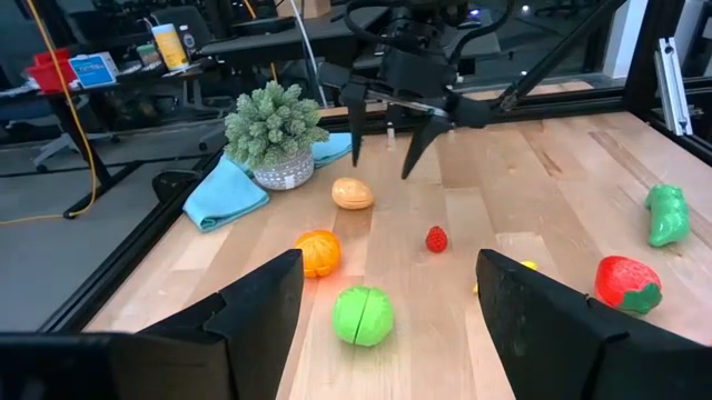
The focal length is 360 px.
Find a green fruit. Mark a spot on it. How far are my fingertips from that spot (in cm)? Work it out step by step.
Where the fingertips would meet: pixel (392, 266), depth ≈ 11.0 cm
Green fruit: pixel (362, 315), depth ≈ 28.3 cm
Forward = object depth − fingertip depth = 28.3 − 11.0 = 17.3 cm
Right of the fingertips ≈ -0.8 cm
Down from the fingertips ≈ 6.9 cm
Distance = √(forward² + right² + down²) = √(17.3² + (-0.8)² + 6.9²) = 18.6 cm
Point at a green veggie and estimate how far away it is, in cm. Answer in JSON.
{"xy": [665, 205], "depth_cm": 35.1}
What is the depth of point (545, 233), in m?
0.383
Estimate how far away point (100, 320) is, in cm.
37.0
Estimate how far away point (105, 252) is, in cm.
195.2
